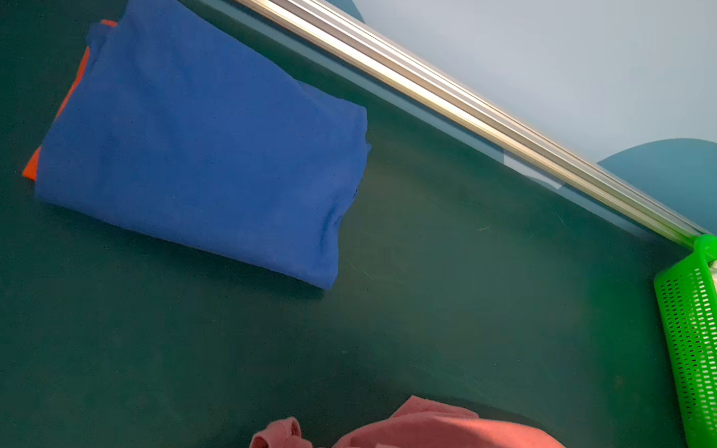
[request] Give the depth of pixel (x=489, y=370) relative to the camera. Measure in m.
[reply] ~0.382 m
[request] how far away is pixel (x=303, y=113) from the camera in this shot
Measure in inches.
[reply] ~14.4 in
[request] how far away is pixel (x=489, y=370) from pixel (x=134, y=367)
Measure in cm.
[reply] ~35.1 cm
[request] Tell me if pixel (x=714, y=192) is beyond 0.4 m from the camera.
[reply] yes
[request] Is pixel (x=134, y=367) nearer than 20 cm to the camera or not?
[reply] no
